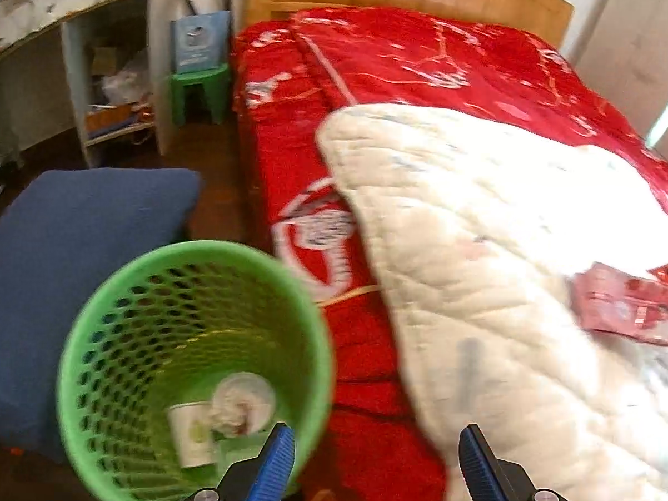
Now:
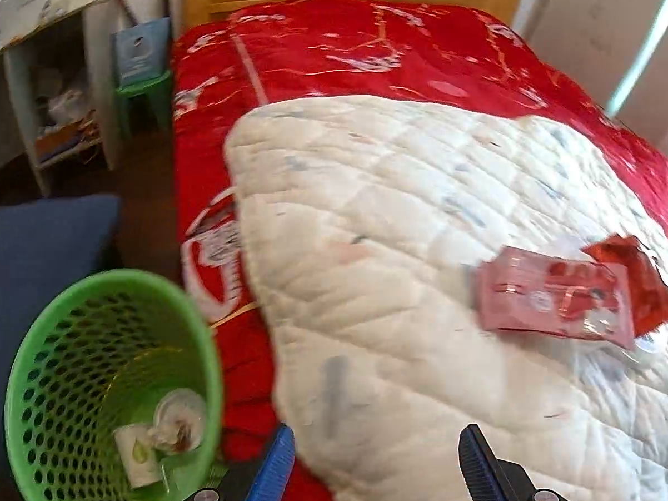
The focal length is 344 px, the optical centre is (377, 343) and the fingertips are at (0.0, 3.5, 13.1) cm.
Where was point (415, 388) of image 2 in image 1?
[538, 370]
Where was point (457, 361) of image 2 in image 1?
[567, 351]
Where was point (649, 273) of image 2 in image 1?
out of view
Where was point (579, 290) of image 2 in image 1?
[650, 304]
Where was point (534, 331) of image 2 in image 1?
[619, 334]
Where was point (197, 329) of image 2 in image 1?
[301, 306]
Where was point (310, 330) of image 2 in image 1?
[439, 313]
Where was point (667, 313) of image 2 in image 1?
out of view
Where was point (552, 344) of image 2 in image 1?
[627, 348]
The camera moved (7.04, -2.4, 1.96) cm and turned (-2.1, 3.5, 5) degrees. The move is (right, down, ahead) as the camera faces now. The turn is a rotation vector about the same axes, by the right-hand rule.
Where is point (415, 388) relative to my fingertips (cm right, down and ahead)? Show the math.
In image 1: (538, 370)
Lens distortion: too large to triangulate
Depth ≈ 19.2 cm
Right of the camera = (x - centre x) * depth / focal length = (415 - 377) * 19.2 / 344 = 2.1 cm
Down from the camera = (y - centre y) * depth / focal length = (388 - 343) * 19.2 / 344 = 2.5 cm
From the fingertips = (right, down, depth) - fingertips = (2.1, 2.5, 19.2) - (0.0, 3.5, 13.1) = (2.1, -1.0, 6.1) cm
Between the fingers? no
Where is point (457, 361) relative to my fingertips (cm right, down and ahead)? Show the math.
In image 1: (567, 351)
Lens distortion: too large to triangulate
Depth ≈ 20.3 cm
Right of the camera = (x - centre x) * depth / focal length = (457 - 377) * 20.3 / 344 = 4.7 cm
Down from the camera = (y - centre y) * depth / focal length = (361 - 343) * 20.3 / 344 = 1.1 cm
From the fingertips = (right, down, depth) - fingertips = (4.7, 1.1, 20.3) - (0.0, 3.5, 13.1) = (4.7, -2.4, 7.2) cm
Between the fingers? no
